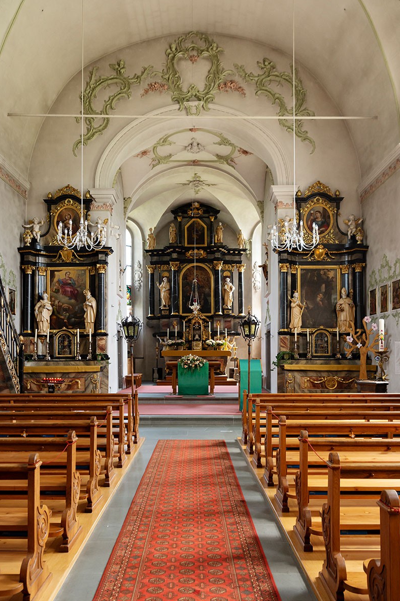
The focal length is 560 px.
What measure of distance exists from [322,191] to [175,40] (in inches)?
231

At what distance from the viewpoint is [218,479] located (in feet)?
22.1

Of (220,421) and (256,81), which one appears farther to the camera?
(256,81)

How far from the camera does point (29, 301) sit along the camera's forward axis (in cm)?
1547

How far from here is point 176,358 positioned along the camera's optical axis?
22941 millimetres

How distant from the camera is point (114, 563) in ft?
13.5

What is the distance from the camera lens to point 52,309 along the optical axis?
15803 mm

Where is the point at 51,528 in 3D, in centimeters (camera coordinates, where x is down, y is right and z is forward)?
(176, -114, 430)

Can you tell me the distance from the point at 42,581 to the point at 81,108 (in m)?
13.9

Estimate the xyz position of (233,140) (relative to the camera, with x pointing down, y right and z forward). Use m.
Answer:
(-4.93, 1.04, 17.23)

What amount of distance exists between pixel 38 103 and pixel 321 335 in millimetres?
9991

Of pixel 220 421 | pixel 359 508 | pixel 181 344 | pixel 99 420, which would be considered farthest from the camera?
pixel 181 344

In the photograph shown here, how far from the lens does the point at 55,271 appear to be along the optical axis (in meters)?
16.0

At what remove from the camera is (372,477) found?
434 centimetres

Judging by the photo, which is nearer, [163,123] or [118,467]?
[118,467]

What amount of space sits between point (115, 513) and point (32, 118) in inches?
502

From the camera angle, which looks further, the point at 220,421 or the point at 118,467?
the point at 220,421

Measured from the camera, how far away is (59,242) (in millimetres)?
15090

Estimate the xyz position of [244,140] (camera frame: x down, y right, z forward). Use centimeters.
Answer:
(-480, 135, 1679)

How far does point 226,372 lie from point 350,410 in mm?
18506

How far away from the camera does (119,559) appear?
4198mm

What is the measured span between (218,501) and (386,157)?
10351mm

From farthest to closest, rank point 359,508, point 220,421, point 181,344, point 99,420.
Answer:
point 181,344 → point 220,421 → point 99,420 → point 359,508
